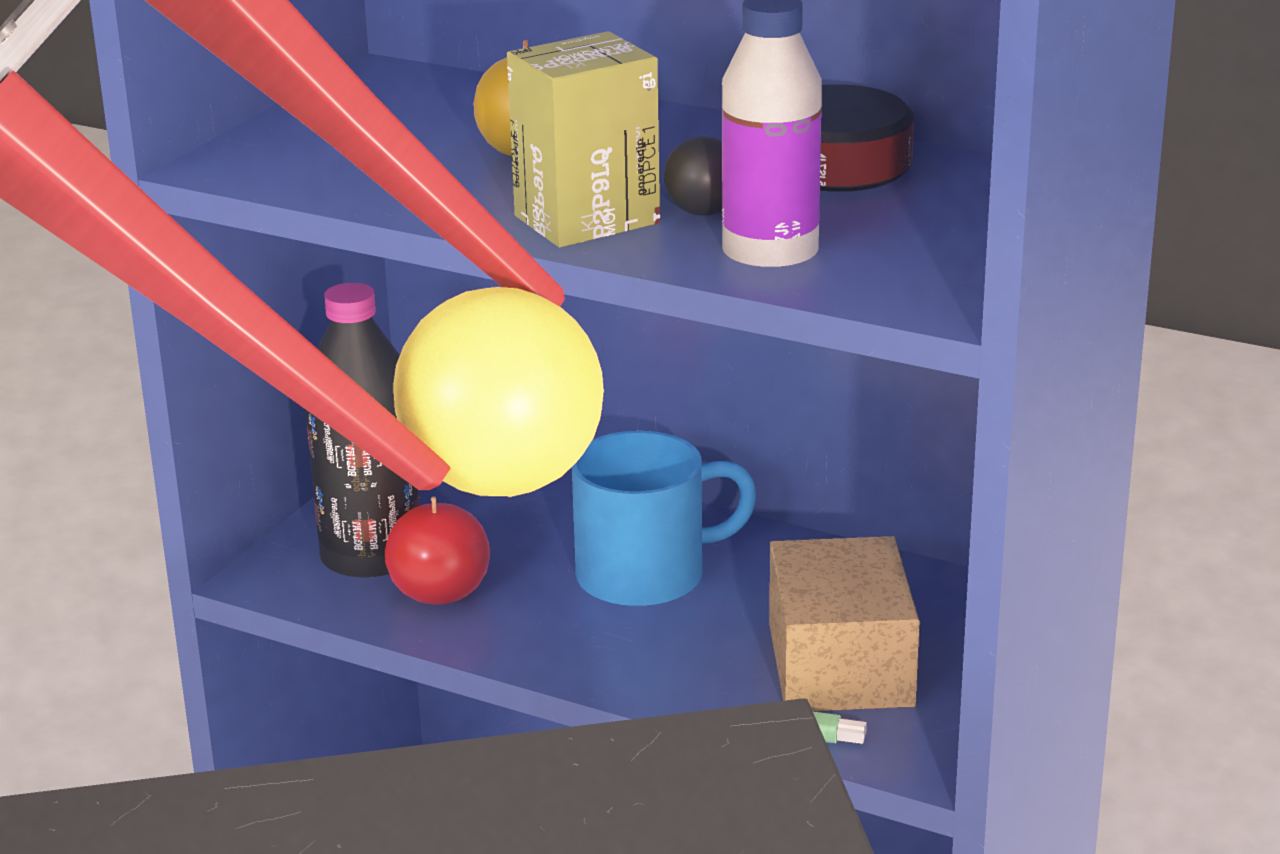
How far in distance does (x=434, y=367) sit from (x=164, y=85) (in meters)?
0.916

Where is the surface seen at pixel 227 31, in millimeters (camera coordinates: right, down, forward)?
(-82, -78, 459)

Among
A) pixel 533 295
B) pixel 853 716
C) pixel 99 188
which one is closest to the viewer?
pixel 99 188

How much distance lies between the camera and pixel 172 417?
1395 millimetres

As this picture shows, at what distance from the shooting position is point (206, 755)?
151.2 centimetres

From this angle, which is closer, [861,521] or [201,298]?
[201,298]

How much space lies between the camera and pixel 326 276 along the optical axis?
151.5 centimetres

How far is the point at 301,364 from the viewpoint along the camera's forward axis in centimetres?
44.6

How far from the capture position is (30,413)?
2914 millimetres

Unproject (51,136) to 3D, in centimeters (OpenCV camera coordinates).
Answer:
(-10.8, -5.3, 42.4)

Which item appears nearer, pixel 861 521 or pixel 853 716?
pixel 853 716

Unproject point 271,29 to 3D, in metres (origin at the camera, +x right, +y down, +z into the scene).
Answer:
(-0.072, -0.078, 0.455)

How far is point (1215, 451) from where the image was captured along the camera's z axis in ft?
9.088

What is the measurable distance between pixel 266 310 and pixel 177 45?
3.033 ft

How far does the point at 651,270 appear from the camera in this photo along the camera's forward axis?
3.923 ft

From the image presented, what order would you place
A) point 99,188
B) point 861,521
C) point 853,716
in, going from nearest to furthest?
point 99,188
point 853,716
point 861,521

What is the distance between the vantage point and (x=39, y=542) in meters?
2.634

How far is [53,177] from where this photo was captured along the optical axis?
1.389 ft

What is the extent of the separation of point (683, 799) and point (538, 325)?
43.0cm

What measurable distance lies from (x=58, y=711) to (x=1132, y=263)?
4.652 feet

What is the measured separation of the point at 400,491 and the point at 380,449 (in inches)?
39.31

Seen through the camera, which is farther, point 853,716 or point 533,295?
point 853,716

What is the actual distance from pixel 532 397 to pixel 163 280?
2.92 inches
